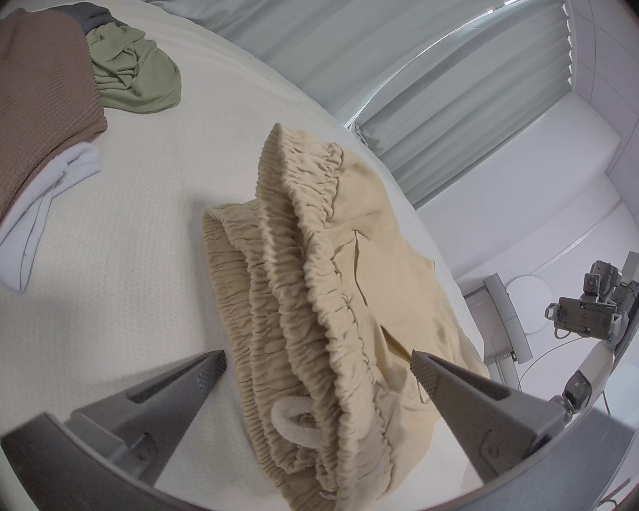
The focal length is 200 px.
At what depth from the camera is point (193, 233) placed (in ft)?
0.319

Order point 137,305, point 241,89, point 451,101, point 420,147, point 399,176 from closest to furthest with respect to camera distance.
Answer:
point 137,305 < point 241,89 < point 451,101 < point 420,147 < point 399,176

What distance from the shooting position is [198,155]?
0.126 metres

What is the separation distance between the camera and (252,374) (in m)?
0.069

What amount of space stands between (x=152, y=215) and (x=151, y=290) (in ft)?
0.137

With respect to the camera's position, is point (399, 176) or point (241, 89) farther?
point (399, 176)

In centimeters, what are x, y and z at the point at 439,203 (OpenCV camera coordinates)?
(128.1, -55.9, 189.4)

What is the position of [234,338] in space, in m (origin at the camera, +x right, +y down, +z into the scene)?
(-0.038, 0.038, 0.081)

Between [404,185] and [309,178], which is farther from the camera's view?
[404,185]

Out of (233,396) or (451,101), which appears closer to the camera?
(233,396)

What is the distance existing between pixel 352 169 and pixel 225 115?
188 mm

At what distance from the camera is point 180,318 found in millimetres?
73

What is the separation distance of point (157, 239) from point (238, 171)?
0.306 ft

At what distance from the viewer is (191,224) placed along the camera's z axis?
3.88 inches

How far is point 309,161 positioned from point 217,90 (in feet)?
0.847

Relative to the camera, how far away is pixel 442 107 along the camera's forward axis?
42.86 inches

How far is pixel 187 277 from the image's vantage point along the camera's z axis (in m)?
0.084

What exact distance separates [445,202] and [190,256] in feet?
7.609

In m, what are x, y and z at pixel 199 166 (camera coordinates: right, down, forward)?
(-0.086, -0.064, 0.122)

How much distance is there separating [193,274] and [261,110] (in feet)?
0.955

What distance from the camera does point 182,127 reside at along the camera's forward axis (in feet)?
0.416

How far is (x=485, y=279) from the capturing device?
181.4 cm

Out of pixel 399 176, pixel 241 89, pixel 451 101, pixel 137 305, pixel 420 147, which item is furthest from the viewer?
pixel 399 176
